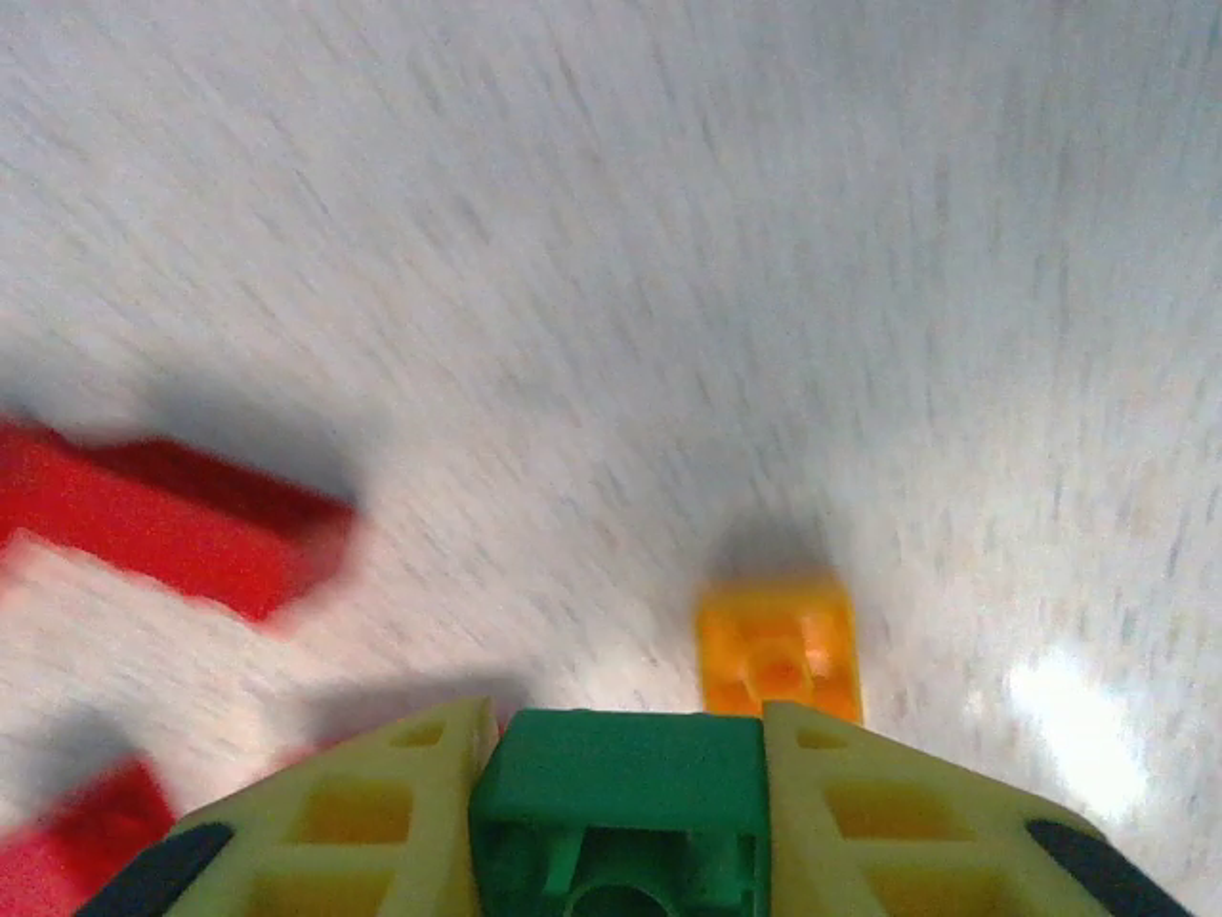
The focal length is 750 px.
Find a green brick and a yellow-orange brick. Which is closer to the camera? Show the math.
Green brick: at (619, 788), depth ≈ 7.5 cm
Yellow-orange brick: at (774, 650), depth ≈ 15.6 cm
Comparison: 7.5 < 15.6
Closer to the camera: green brick
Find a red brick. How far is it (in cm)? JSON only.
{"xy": [174, 526], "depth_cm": 15.1}
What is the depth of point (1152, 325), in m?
0.15
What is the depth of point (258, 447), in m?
0.18
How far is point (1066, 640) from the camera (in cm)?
15.8
